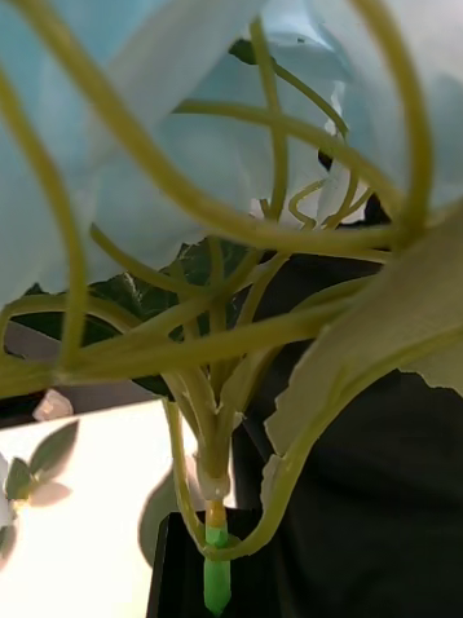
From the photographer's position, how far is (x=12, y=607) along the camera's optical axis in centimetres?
49.6

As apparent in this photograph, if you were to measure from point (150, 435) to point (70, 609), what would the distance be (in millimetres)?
168

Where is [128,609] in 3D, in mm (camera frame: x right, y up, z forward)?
(-88, -255, 444)

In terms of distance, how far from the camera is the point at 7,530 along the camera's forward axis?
55.2cm

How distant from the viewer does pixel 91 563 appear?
1.591 feet

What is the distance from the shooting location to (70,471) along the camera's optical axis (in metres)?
0.560

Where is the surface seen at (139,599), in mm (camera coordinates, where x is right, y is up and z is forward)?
(-79, -247, 445)

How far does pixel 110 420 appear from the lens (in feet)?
1.886

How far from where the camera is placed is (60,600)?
47.7 cm

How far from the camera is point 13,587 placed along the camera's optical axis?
0.508m

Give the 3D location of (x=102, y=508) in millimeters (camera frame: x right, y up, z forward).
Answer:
(-128, -198, 513)

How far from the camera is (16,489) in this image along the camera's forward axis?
22.32 inches

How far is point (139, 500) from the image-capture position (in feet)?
1.639
